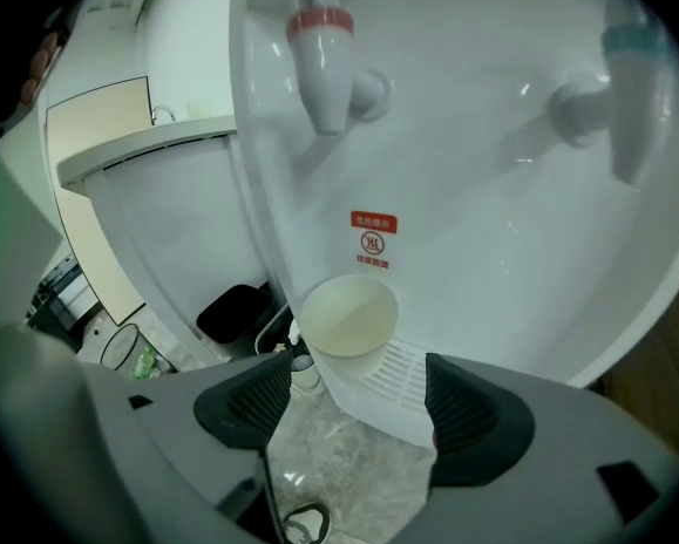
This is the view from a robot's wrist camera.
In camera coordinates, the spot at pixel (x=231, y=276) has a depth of 0.560 meters.
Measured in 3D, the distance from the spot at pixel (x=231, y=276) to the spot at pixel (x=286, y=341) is 0.292 meters.
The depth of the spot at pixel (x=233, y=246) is 0.541 meters.
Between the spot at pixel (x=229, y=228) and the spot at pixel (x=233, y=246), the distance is 0.064 meters.
